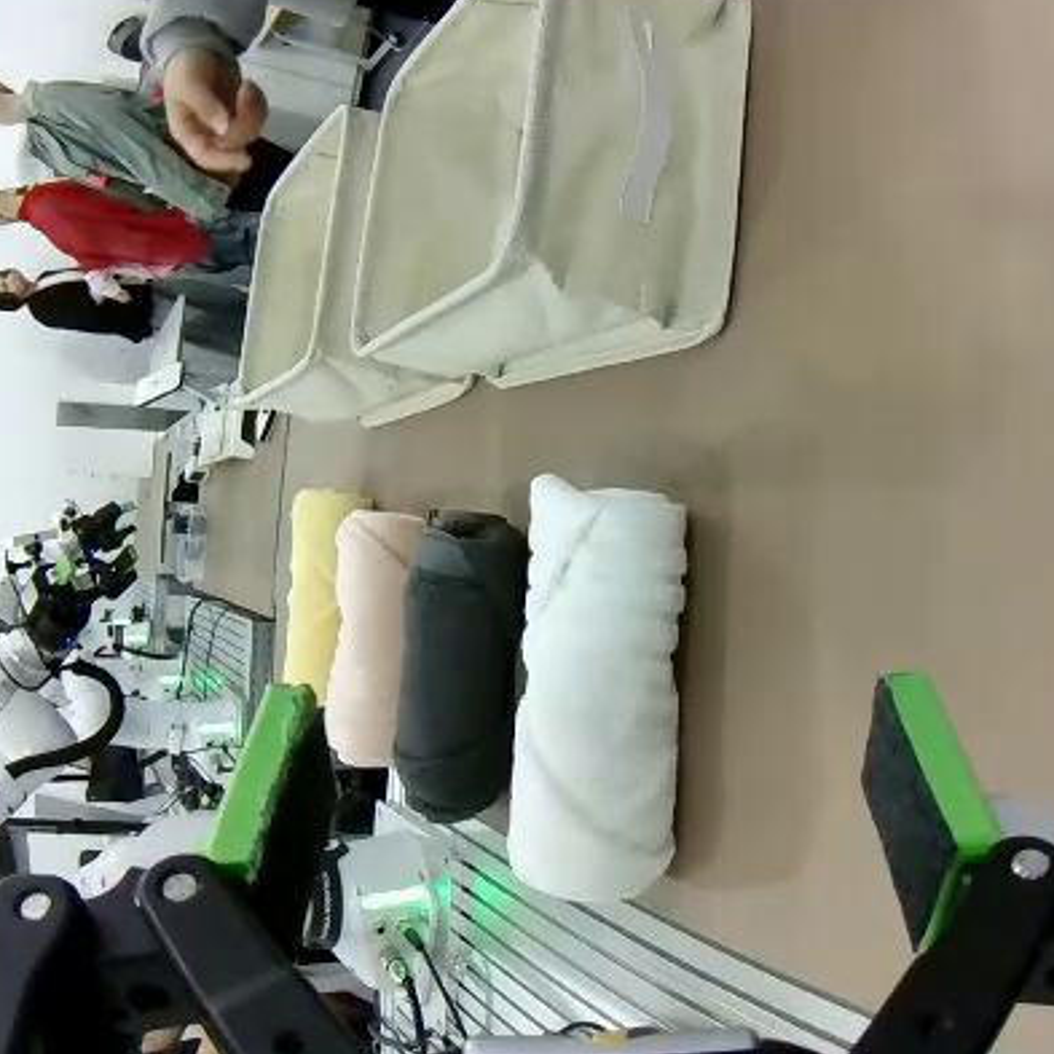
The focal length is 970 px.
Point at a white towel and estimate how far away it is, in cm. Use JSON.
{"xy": [599, 709], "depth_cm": 46.1}
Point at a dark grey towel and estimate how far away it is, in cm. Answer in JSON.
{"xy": [467, 575], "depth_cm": 61.4}
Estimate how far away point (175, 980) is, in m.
0.094
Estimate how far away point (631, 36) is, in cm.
49.0
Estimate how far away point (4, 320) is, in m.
4.161
